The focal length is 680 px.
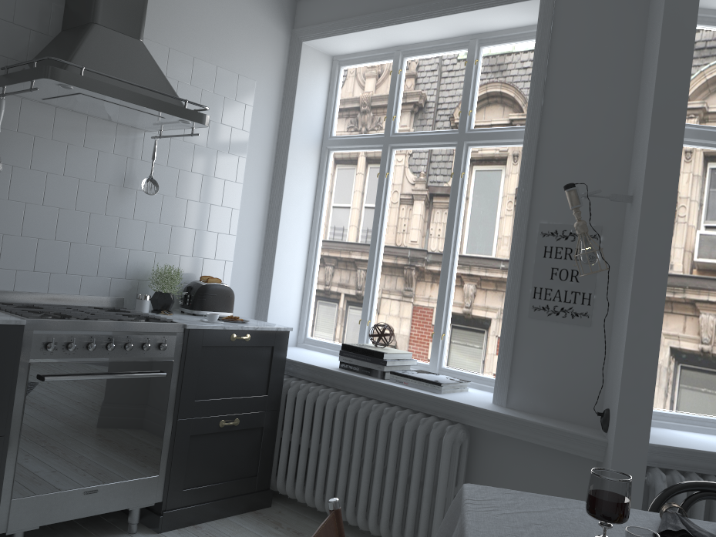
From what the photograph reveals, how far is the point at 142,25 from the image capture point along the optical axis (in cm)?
342

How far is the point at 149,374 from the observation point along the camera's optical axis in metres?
3.25

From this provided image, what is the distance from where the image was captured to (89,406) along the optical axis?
3075mm

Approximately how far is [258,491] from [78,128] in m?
2.19

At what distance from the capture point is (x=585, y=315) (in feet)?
10.1

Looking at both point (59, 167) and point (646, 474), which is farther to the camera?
point (59, 167)

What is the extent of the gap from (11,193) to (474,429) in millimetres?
2543

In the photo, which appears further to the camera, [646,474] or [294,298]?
[294,298]

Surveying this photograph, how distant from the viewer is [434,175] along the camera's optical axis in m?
4.15

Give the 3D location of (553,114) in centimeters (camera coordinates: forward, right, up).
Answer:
(328, 95, 74)

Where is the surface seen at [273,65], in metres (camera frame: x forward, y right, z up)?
(4.47, -0.56, 1.33)

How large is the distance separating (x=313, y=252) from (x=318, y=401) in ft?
4.12

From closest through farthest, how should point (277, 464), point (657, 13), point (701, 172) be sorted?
point (657, 13) → point (701, 172) → point (277, 464)

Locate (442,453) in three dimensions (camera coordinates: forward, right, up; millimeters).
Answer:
(3236, 397, -874)

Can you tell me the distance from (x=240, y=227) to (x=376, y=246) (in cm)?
88

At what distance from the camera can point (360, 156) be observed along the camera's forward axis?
4556 millimetres

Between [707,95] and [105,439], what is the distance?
3.29 m

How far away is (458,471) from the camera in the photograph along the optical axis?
3356 mm

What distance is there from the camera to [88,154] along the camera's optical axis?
11.8ft

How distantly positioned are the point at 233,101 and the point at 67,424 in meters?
2.18

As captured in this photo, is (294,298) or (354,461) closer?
(354,461)

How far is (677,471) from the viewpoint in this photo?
2.87 metres

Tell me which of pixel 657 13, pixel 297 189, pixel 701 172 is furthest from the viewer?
pixel 297 189
